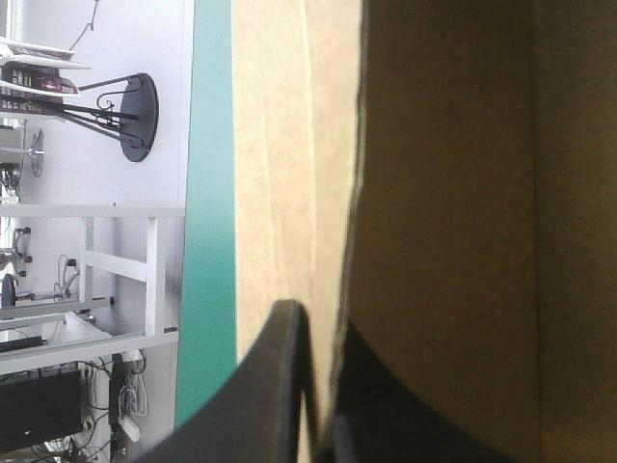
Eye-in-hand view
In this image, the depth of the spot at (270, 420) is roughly 69 mm.
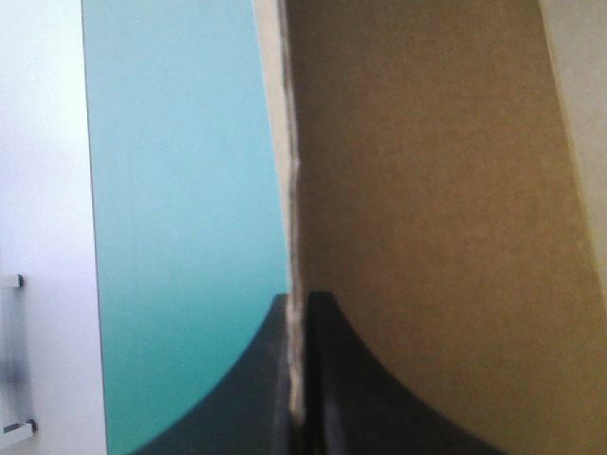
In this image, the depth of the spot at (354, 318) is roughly 164 mm.
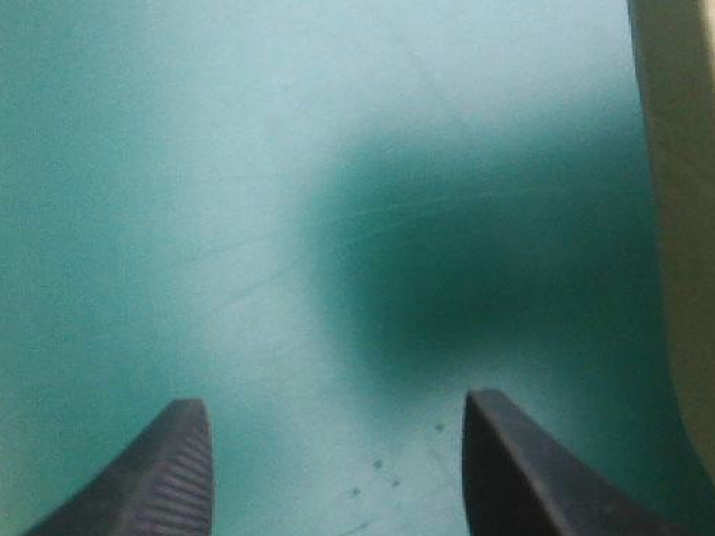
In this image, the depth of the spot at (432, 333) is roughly 304 mm.
